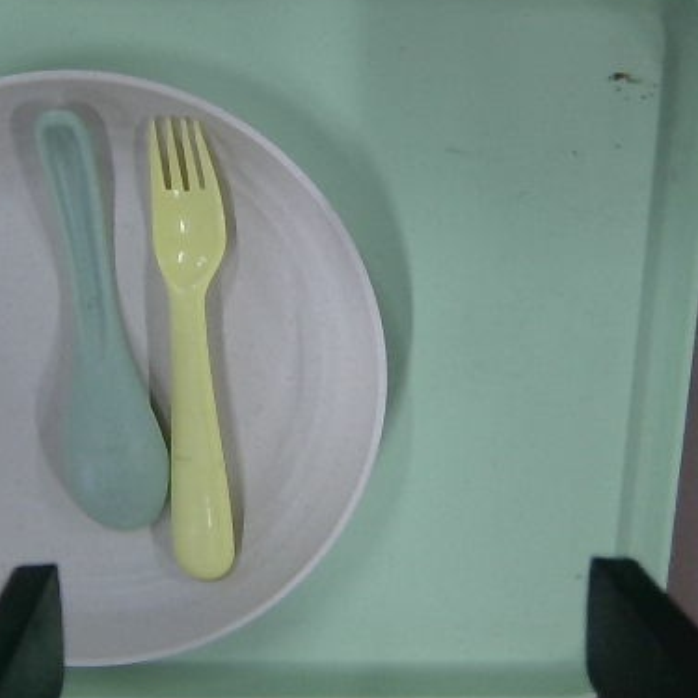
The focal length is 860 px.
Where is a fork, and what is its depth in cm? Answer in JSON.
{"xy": [187, 196], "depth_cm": 28.6}
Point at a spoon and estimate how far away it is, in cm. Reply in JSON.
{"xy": [112, 455], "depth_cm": 30.5}
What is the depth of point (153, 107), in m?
0.276
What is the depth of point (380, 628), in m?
0.325
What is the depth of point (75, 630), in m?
0.317
